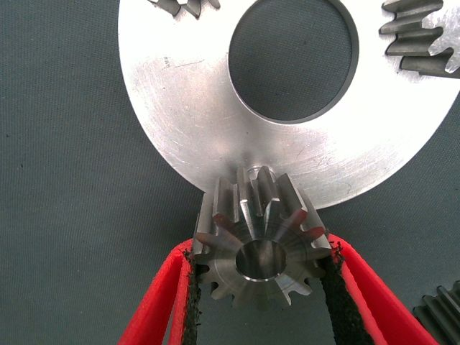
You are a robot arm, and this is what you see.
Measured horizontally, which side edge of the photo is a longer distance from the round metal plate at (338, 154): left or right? left
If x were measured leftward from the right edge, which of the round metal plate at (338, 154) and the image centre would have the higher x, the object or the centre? the centre
